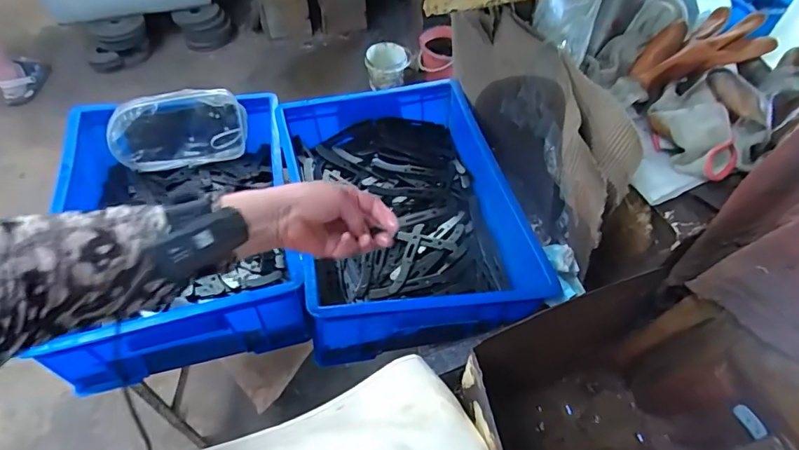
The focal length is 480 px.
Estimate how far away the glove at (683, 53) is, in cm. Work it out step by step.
Edge pixels: (616, 82), (762, 23)
Physical span ≈ 17.5 cm
Span in the image = √((762 - 616)² + (82 - 23)²) = 157 px
Distance = focal length · physical span / span in the image = 480 · 17.5 / 157 = 53.5 cm
